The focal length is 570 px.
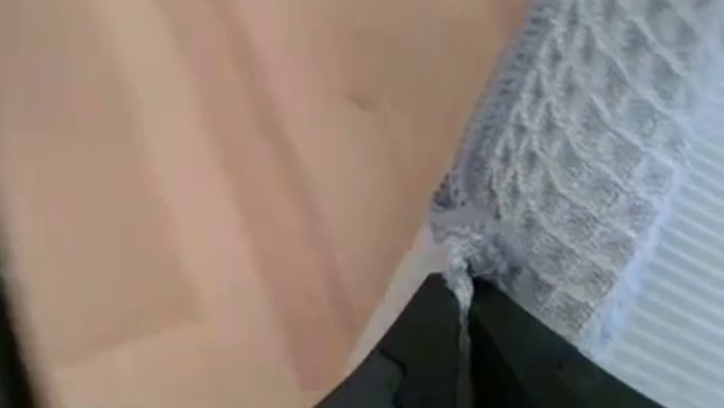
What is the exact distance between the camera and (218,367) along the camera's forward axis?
7.29 inches

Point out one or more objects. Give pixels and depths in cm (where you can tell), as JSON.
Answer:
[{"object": "light grey towel", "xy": [620, 150]}, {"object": "pale wooden worktop", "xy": [185, 133], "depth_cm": 20.0}]

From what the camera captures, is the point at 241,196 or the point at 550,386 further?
the point at 241,196

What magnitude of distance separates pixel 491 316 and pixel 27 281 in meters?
0.161

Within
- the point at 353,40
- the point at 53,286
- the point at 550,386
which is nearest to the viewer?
the point at 550,386

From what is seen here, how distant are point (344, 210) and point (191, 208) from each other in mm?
51

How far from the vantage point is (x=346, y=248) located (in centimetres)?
19.6

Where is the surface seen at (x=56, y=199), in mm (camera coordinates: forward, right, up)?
(192, -98, 1)

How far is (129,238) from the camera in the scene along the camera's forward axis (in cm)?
19.1

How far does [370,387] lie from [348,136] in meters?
0.147

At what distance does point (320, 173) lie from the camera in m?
0.200

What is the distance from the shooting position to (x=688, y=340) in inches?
7.73

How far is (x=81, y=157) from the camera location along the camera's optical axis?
0.195 metres

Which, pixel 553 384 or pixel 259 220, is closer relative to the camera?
pixel 553 384

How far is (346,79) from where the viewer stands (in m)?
0.208

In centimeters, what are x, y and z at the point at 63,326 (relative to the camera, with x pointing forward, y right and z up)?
(18.5, -9.2, -3.8)

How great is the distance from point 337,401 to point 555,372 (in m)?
0.026

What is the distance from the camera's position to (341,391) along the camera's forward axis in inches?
2.49
